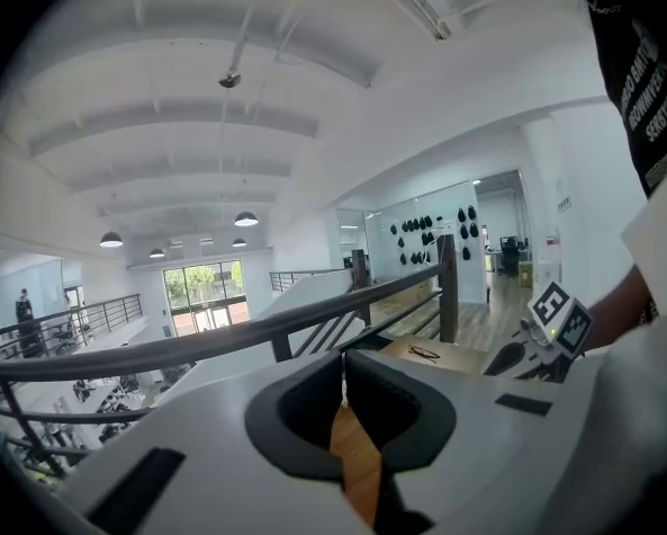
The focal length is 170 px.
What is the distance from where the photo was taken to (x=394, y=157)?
5.852 ft

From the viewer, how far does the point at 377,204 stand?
14.258 ft

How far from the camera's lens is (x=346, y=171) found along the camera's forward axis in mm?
2474

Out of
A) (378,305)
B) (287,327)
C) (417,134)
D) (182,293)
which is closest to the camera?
(287,327)

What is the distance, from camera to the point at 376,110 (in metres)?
1.763

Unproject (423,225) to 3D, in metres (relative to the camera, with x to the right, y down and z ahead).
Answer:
(2.012, -0.939, 3.461)

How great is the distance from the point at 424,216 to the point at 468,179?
120.2 centimetres

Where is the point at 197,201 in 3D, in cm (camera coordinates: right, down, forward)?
(-389.0, -188.3, 393.8)

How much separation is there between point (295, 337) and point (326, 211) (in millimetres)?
2619

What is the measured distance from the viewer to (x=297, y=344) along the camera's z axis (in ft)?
6.871

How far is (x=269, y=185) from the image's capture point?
15.040ft

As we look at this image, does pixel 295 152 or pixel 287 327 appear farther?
pixel 295 152

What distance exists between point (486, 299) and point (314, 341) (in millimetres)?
3249

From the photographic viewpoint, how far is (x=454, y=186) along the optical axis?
2733 millimetres

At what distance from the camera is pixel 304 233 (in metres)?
4.285

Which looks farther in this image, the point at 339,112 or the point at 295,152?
the point at 295,152

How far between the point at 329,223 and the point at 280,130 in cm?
208.9

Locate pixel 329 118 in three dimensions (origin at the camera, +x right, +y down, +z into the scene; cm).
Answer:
(-10.5, -270.9, 250.5)

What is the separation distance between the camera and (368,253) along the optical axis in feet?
14.347

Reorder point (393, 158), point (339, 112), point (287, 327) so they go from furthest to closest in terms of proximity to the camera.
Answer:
point (339, 112) > point (393, 158) > point (287, 327)

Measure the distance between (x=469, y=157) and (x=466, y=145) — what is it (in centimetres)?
39.2

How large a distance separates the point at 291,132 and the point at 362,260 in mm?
2732
